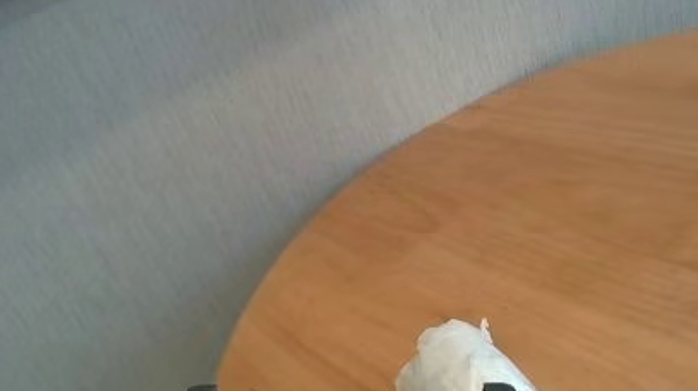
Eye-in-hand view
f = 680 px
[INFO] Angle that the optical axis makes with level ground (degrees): 29
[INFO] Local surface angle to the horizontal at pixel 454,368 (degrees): 10
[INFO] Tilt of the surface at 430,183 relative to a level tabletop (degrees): 0
